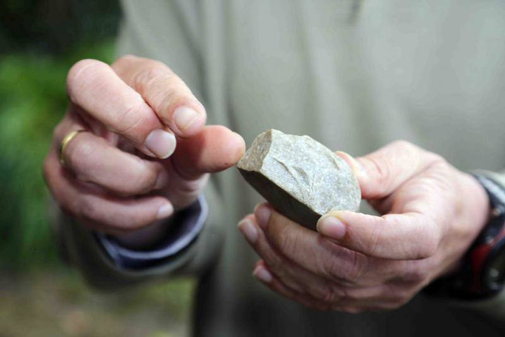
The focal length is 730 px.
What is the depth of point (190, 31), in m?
0.555
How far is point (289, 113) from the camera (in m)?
0.543
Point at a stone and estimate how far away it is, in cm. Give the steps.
Location: (300, 177)
Edge pixels: (245, 152), (359, 203)
Apparent size = √((359 - 245)² + (203 - 152)²) = 125 px
True size ≈ 7.1 cm
Depth = focal length × true size / apparent size = 730 × 7.1 / 125 = 41.5 cm
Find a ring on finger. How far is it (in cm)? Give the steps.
Location: (66, 143)
Edge pixels: (59, 161), (76, 129)
Apparent size = √((76 - 59)² + (161 - 129)²) = 36 px
True size ≈ 2.2 cm
Depth = focal length × true size / apparent size = 730 × 2.2 / 36 = 44.6 cm
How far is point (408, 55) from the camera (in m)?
0.550
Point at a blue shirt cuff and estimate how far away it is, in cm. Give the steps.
Location: (166, 246)
Edge pixels: (113, 262), (206, 219)
Apparent size = √((206 - 113)² + (262 - 219)²) = 102 px
True size ≈ 7.2 cm
Depth = focal length × true size / apparent size = 730 × 7.2 / 102 = 51.5 cm
